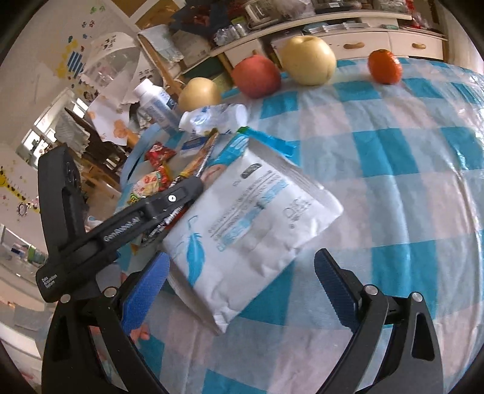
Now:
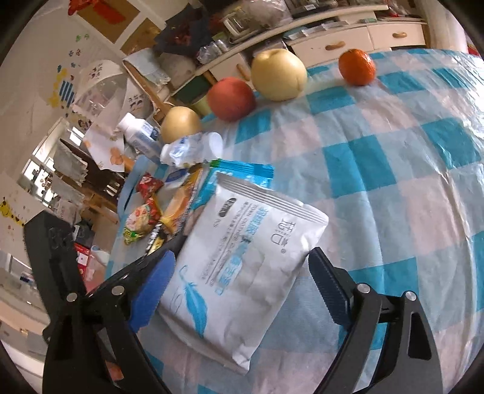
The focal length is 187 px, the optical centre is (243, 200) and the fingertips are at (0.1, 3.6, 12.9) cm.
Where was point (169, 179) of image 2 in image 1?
[186, 147]
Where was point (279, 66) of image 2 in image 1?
[312, 52]
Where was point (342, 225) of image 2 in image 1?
[371, 202]
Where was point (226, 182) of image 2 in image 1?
[255, 147]
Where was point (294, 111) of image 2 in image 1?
[322, 96]
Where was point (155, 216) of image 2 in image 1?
[166, 184]
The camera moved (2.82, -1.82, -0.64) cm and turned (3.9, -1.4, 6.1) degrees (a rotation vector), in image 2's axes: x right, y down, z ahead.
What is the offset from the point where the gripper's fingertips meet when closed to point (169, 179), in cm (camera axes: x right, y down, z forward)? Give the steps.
In image 1: (186, 147)
Lens distortion: too large to triangulate
Estimated depth ≈ 26.1 cm
Right of the camera ≈ -11.0 cm
Down from the camera ≈ -3.1 cm
Offset = (right, down, depth) - fingertips = (-11.0, -3.1, 26.1) - (0.1, 3.6, 12.9) = (-11.1, -6.7, 13.2) cm
Between the fingers? no
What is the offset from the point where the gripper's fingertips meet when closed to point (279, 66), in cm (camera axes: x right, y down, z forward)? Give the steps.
In image 1: (312, 52)
Lens distortion: too large to triangulate
Estimated depth ≈ 18.8 cm
Right of the camera ≈ 4.6 cm
Down from the camera ≈ -16.8 cm
Offset = (right, down, depth) - fingertips = (4.6, -16.8, 18.8) - (0.1, 3.6, 12.9) = (4.5, -20.4, 5.9) cm
Between the fingers? no
